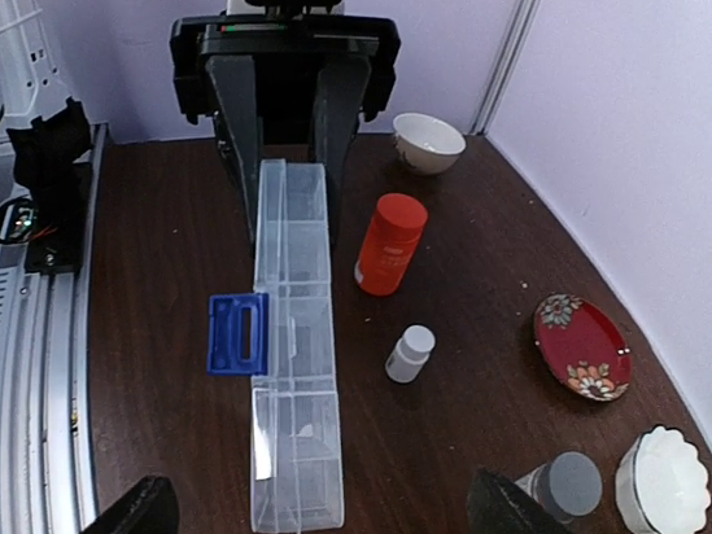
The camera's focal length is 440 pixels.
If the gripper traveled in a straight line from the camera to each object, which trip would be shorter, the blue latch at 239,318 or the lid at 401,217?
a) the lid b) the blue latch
b) the blue latch

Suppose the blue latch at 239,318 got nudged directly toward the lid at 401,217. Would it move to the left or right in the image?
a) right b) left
a) right

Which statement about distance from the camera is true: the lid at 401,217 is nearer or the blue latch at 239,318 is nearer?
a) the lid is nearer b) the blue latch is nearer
b) the blue latch is nearer

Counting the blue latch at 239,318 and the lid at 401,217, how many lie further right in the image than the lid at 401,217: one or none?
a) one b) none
b) none

